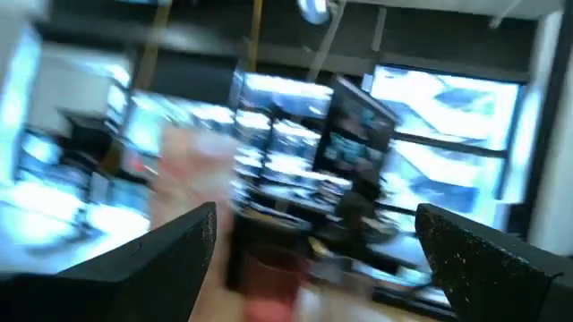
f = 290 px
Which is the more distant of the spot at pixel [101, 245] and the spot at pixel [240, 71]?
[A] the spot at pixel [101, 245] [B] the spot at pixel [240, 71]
[B] the spot at pixel [240, 71]
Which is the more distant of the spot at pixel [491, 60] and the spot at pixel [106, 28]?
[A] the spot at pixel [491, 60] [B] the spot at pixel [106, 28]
[B] the spot at pixel [106, 28]
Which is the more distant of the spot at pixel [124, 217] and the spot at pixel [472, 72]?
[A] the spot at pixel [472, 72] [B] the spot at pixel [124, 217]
[B] the spot at pixel [124, 217]
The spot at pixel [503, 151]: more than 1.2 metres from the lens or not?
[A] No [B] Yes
[B] Yes
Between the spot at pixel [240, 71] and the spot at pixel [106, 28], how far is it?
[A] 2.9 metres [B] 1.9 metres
[B] 1.9 metres
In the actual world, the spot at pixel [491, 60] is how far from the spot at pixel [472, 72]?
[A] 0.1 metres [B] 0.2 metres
[B] 0.2 metres
